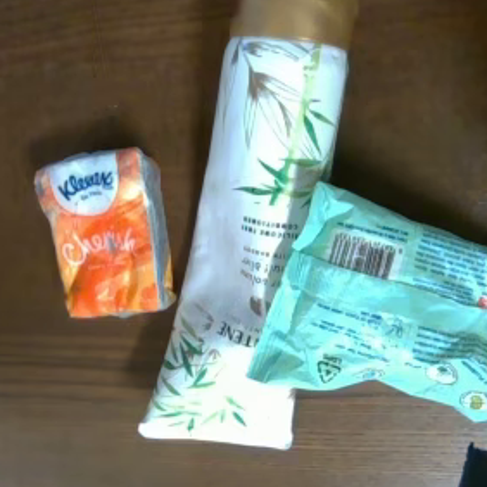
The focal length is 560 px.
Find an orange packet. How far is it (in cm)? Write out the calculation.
Location: (101, 199)
Edge pixels: (93, 154), (115, 315)
Apparent size = √((115 - 93)² + (315 - 154)²) = 162 px
Physical size ≈ 7.4 cm
Distance = focal length · physical size / apparent size = 560 · 7.4 / 162 = 25.6 cm
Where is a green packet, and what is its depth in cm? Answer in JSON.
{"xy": [411, 309], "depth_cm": 21.1}
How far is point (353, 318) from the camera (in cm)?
21.1
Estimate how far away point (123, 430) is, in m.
0.303
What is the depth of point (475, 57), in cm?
23.6
